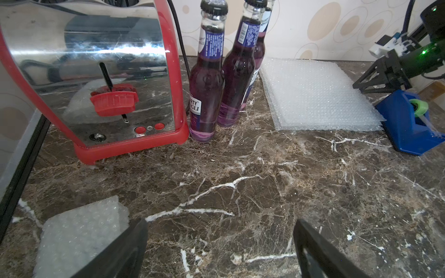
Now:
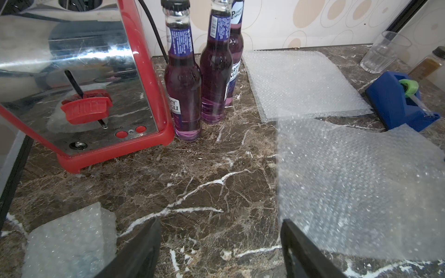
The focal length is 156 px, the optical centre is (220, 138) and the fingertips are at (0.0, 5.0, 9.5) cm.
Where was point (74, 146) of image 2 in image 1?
[93, 137]
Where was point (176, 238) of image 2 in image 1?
[187, 238]
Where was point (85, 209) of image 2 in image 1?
[102, 201]
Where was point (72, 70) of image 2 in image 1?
[107, 63]
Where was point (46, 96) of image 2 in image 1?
[77, 86]
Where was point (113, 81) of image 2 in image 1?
[142, 77]
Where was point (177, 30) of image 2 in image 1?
[212, 33]
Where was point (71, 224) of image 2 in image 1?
[88, 216]
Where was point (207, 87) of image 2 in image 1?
[226, 91]
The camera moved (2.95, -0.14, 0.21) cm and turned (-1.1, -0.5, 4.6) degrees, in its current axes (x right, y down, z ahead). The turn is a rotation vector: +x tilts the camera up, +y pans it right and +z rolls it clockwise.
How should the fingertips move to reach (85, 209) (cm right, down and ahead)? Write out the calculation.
In image 1: (102, 201)
Lens distortion: small
With the camera's turn undone = (102, 201) rotated by (1.1, 0.5, -4.6) degrees = (110, 206)
Disparity in x = 110 - 85 = 25 px
Pixels from centre = 110 - 220 = -110 px
Depth = (focal length · move right - pixels from centre · move ahead) / disparity = (156 · 2.95 - (-110) · 0.21) / 25 = (460.2 - (-23.1)) / 25 = 483.3 / 25 = 19.3 cm
Right of the camera ≈ -16.8 cm
Down from the camera ≈ 8.2 cm
Offset = (right, down, depth) - fingertips = (-16.8, 8.2, 19.3) - (0.0, 5.0, 9.5) = (-16.8, 3.2, 9.8) cm
If I closed now, would that point be between the fingertips? no
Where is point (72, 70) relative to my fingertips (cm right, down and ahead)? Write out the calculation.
In image 1: (107, 63)
Lens distortion: small
With the camera's turn undone = (107, 63) rotated by (1.1, 0.5, -4.6) degrees = (102, 69)
Disparity in x = 102 - 72 = 30 px
Pixels from centre = 102 - 220 = -118 px
Depth = (focal length · move right - pixels from centre · move ahead) / disparity = (156 · 2.95 - (-118) · 0.21) / 30 = (460.2 - (-24.78)) / 30 = 484.98 / 30 = 16.2 cm
Right of the camera ≈ -15.4 cm
Down from the camera ≈ -6.7 cm
Offset = (right, down, depth) - fingertips = (-15.4, -6.7, 16.2) - (0.0, 5.0, 9.5) = (-15.4, -11.7, 6.7) cm
If I closed now, would that point be between the fingertips? no
